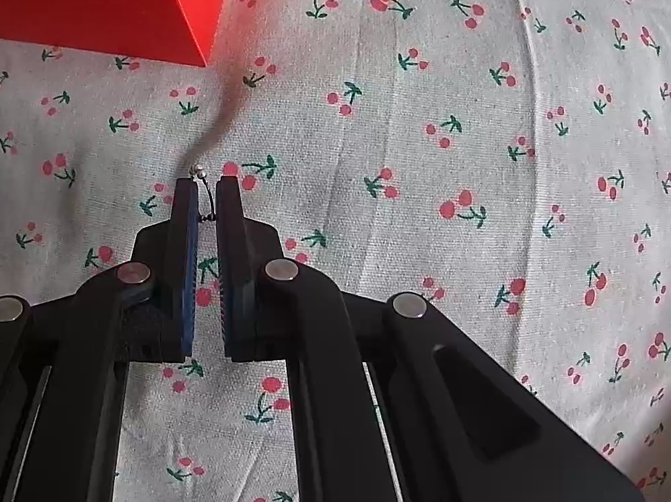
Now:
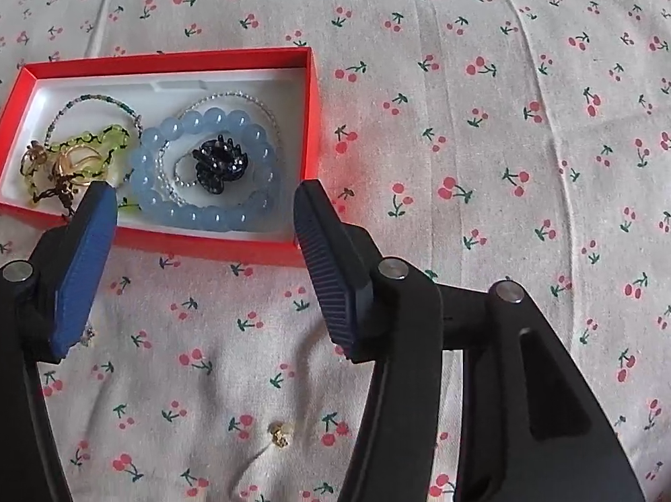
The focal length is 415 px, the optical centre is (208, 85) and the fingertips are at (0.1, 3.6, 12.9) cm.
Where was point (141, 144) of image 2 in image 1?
out of view
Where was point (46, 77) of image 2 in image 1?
out of view
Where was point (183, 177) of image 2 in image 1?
out of view
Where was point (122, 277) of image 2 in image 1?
[2, 72]
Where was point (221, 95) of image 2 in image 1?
out of view
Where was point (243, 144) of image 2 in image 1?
out of view
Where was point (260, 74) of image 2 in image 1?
out of view
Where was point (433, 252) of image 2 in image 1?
[358, 63]
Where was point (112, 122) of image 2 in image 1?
out of view
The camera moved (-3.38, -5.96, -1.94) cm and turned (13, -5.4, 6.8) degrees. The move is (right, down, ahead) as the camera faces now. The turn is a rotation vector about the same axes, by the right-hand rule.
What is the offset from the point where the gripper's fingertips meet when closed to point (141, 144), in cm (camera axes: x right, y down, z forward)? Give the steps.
Match in image 1: out of view, so can't triangulate
Estimated depth ≈ 20.6 cm
Right of the camera = (x - centre x) × depth / focal length = (141 - 208) × 20.6 / 415 = -3.3 cm
Down from the camera = (y - centre y) × depth / focal length = (144 - 85) × 20.6 / 415 = 2.9 cm
Offset = (right, down, depth) - fingertips = (-3.3, 2.9, 20.6) - (0.1, 3.6, 12.9) = (-3.4, -0.7, 7.7) cm
Would the fingertips close on that exact spot? no
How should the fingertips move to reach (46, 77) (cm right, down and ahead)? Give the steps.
Match in image 1: out of view, so can't triangulate
Estimated depth ≈ 25.2 cm
Right of the camera ≈ -10.4 cm
Down from the camera ≈ -0.5 cm
Offset = (right, down, depth) - fingertips = (-10.4, -0.5, 25.2) - (0.1, 3.6, 12.9) = (-10.5, -4.1, 12.3) cm
Would the fingertips close on that exact spot? no
